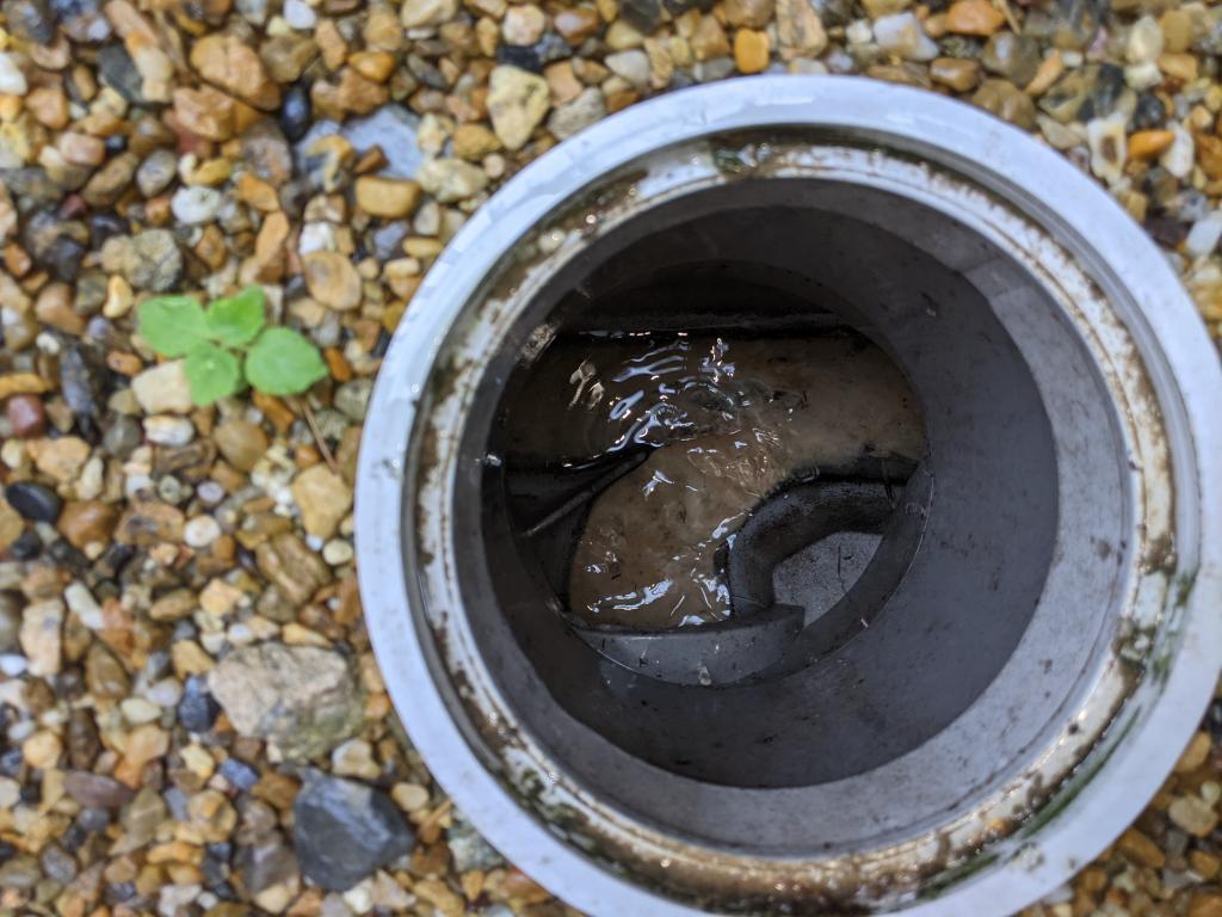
Estimate the camera's range to the green leaf near (284, 362). Give it in millimetres. About 284 millimetres from the camera.
width of the green leaf near (284, 362) in millimetres? 15 millimetres, roughly.
The green clover plant near (230, 346) is how far from the camera in millimetres? I'd say 284 millimetres.
If you measured the green clover plant near (230, 346) with a tape, what would you get along its longest side in millimetres? Maybe 37 millimetres.
